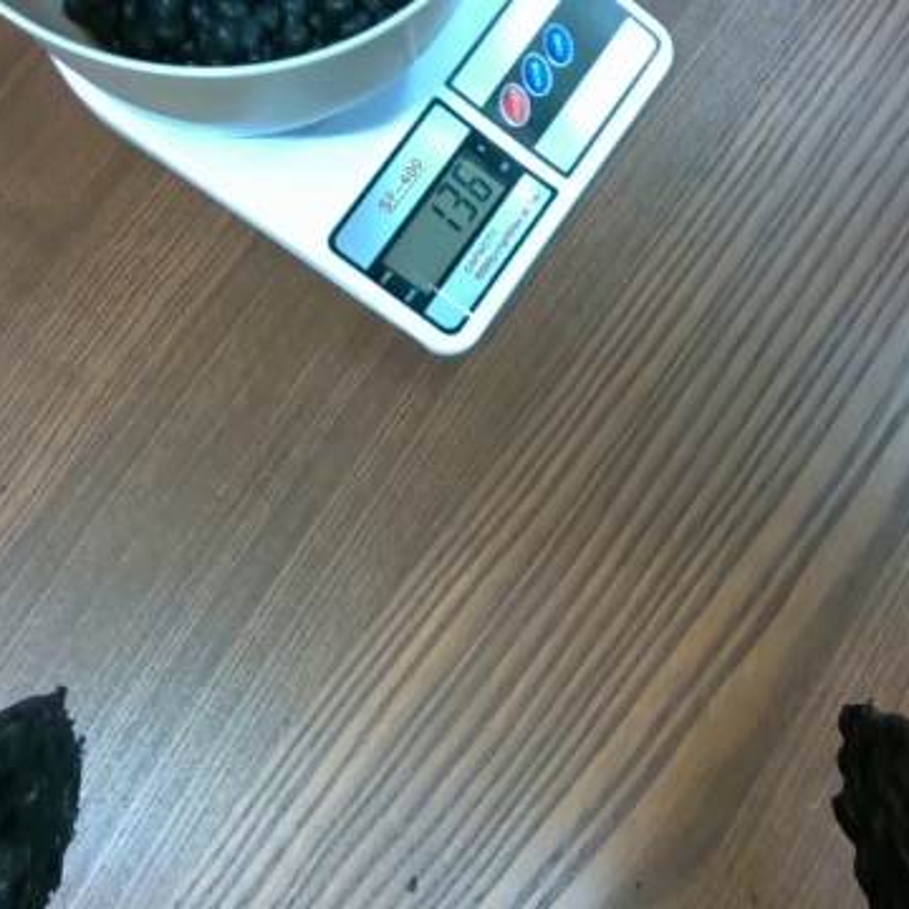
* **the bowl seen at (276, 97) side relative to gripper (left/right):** left
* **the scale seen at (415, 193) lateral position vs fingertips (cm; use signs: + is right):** -2.2
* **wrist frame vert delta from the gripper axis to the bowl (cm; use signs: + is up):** +6.3
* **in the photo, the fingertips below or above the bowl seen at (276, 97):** below
